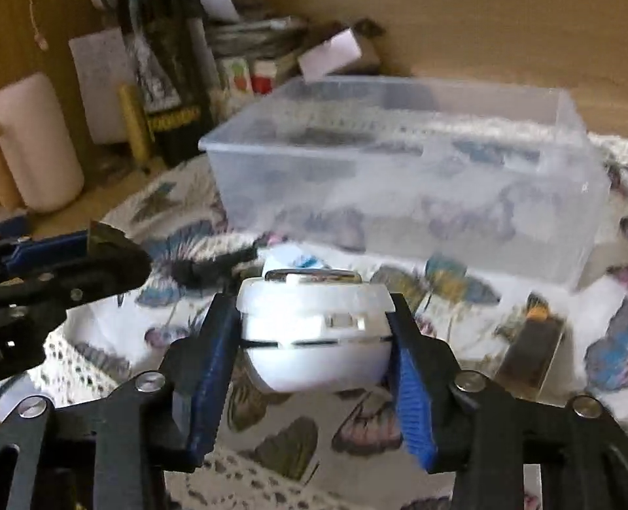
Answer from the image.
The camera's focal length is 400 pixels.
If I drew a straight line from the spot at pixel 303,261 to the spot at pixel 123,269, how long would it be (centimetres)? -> about 13.5 cm
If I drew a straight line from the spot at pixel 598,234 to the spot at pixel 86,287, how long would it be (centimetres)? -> about 31.0 cm
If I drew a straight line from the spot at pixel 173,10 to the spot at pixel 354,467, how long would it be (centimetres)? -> about 41.2 cm
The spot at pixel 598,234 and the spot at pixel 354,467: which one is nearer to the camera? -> the spot at pixel 354,467
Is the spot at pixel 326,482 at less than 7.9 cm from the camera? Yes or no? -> no
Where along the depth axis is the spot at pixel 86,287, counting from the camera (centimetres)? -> about 13.8 cm
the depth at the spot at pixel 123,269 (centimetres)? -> about 15.5 cm
